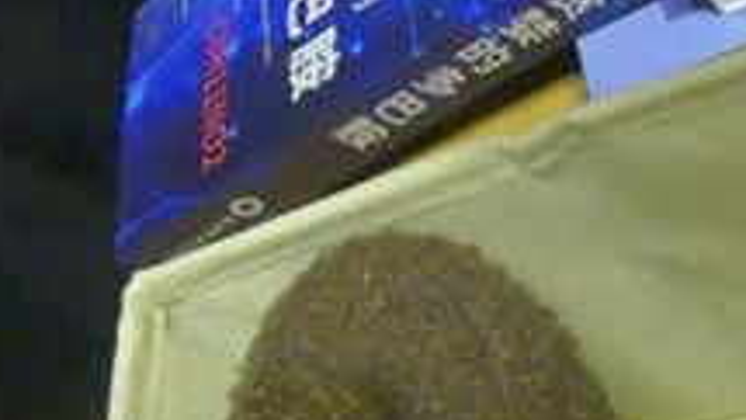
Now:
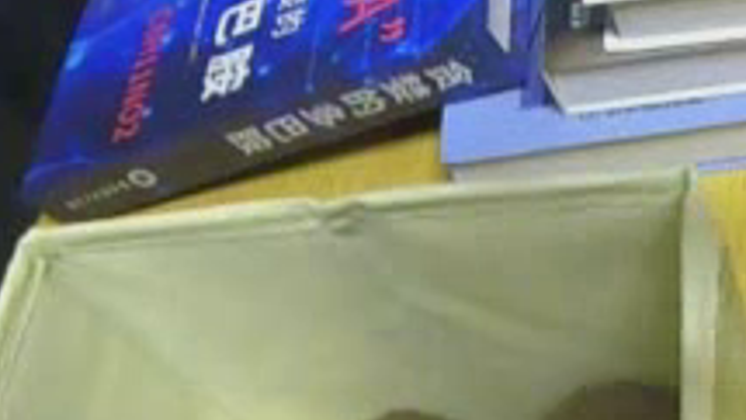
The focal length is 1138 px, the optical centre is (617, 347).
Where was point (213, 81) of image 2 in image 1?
[300, 76]
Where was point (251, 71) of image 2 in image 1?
[342, 53]
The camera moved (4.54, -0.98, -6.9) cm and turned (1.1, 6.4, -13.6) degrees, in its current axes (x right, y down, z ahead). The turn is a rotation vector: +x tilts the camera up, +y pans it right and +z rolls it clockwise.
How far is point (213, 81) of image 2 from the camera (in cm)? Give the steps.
Same point in image 1: (300, 76)
Lens distortion: too large to triangulate
Depth by eye ~ 47.4 cm
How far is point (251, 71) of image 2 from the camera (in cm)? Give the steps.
Same point in image 1: (342, 53)
Lens distortion: too large to triangulate
Depth by eye ~ 46.6 cm
